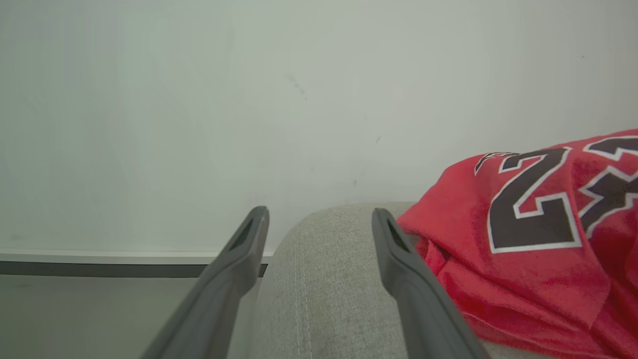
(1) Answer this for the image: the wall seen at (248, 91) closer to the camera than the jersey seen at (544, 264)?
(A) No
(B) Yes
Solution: A
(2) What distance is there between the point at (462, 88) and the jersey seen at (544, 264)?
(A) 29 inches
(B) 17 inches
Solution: B
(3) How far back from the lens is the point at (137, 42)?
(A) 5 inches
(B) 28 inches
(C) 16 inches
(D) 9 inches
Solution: C
